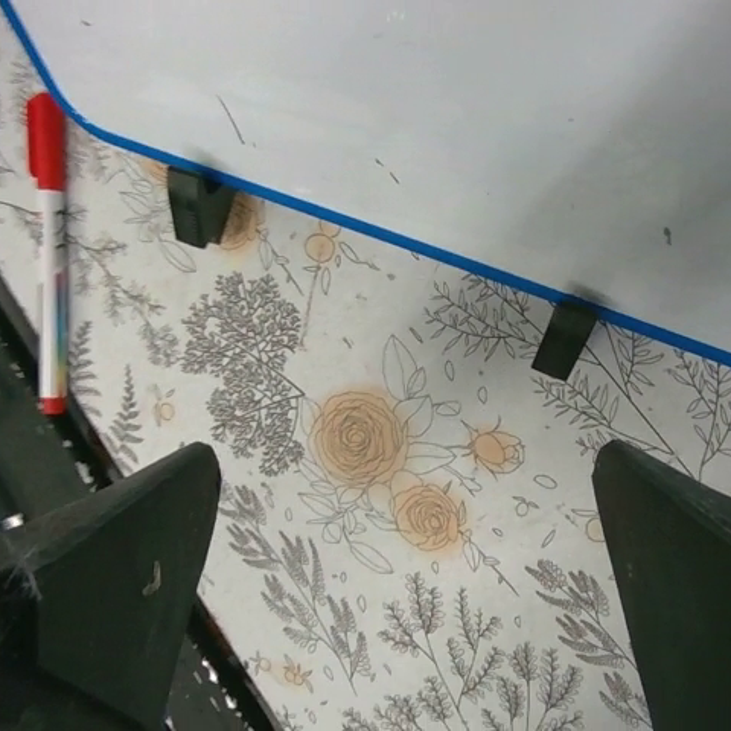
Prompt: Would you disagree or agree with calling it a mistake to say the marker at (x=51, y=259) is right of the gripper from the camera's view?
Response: agree

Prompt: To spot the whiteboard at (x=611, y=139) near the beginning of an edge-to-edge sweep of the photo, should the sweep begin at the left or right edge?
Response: right

